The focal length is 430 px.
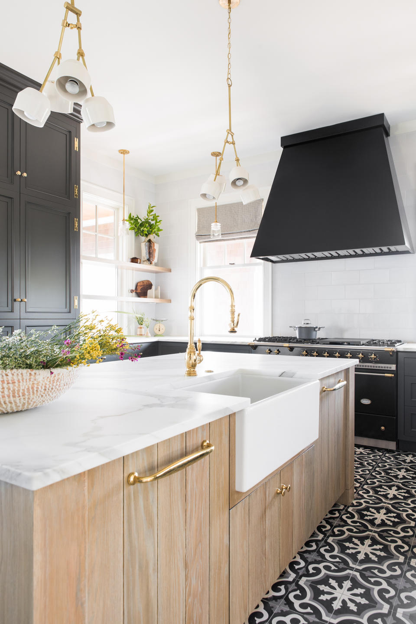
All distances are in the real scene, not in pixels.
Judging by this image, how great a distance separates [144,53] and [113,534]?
301 cm

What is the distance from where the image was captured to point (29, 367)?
0.98 m

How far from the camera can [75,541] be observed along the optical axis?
748 millimetres

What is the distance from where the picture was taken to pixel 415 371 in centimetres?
333

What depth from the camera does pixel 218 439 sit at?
1166mm

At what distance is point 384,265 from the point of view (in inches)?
157

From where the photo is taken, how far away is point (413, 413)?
3352 mm

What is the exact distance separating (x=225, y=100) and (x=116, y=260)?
1.96 meters

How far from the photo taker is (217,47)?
2.82m

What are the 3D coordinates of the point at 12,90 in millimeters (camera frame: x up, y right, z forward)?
(1566, -1387, 3016)

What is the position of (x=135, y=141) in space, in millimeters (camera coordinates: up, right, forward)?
(1730, -736, 4312)

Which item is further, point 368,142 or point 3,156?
point 368,142

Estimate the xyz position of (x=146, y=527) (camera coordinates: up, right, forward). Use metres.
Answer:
(-0.46, -0.13, 0.91)

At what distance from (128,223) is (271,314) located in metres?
1.98

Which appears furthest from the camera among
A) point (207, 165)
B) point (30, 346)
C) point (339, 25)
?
point (207, 165)

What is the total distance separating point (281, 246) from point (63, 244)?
1.96m

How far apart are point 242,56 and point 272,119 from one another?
0.99 metres

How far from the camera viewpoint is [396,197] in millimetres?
3568

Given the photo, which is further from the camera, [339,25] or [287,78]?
[287,78]

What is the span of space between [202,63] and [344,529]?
3042 millimetres

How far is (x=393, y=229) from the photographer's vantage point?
349cm

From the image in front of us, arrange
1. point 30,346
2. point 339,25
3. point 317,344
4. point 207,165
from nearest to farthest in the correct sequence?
1. point 30,346
2. point 339,25
3. point 317,344
4. point 207,165

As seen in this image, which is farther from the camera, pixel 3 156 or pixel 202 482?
pixel 3 156
